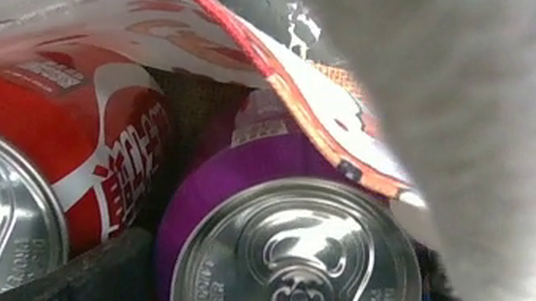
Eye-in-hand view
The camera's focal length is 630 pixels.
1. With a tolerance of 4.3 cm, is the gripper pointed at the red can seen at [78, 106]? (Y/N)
N
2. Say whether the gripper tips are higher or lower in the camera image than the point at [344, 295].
higher
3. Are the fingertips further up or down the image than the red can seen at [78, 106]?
down
